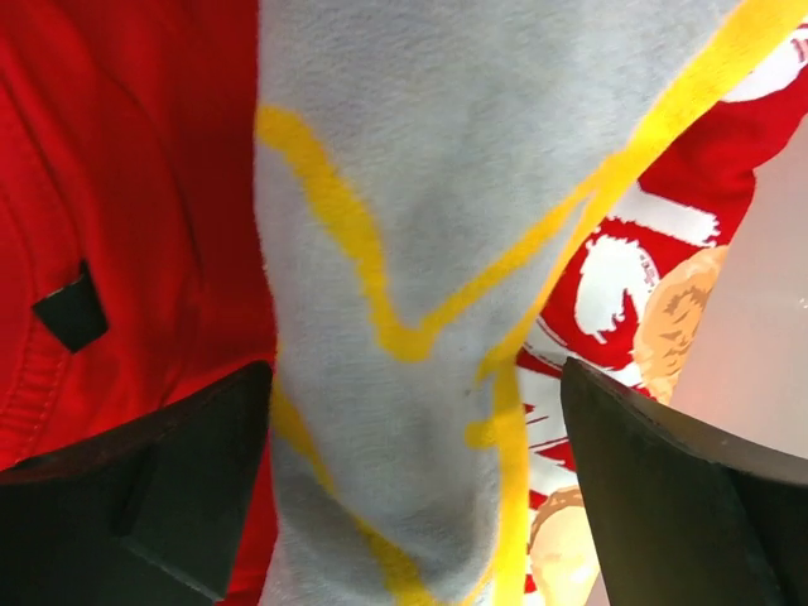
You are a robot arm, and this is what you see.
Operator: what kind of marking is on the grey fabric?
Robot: yellow zigzag lines
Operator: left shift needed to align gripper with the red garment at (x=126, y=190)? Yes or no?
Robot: Yes
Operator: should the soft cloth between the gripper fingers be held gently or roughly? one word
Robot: gently
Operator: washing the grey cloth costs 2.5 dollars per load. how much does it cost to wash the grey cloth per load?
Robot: 2.5 dollars
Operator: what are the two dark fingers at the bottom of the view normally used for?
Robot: they're used for gripping and picking things up.
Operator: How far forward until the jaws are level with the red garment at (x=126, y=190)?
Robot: About 13 millimeters
